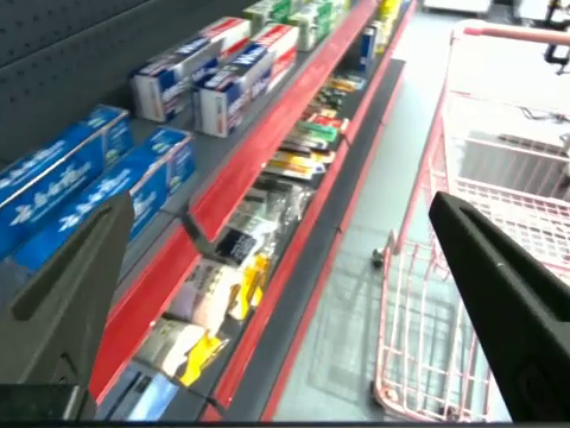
[INFO] true distance the spot at pixel [501, 354] to the spot at pixel [423, 25]: 143.7 inches
[INFO] straight-line distance the spot at pixel [348, 199] to the spot at pixel [279, 335]: 25.2 inches
[INFO] viewer distance to the spot at pixel [423, 25]: 127.4 inches
[INFO] camera range to the spot at pixel [214, 187]: 15.1 inches
[INFO] deeper object, the spot at pixel [501, 354] vs the spot at pixel [348, 199]: The spot at pixel [348, 199]
[INFO] the spot at pixel [476, 388] range from camera: 46.7 inches
[INFO] depth reading for the spot at pixel [279, 335]: 44.4 inches
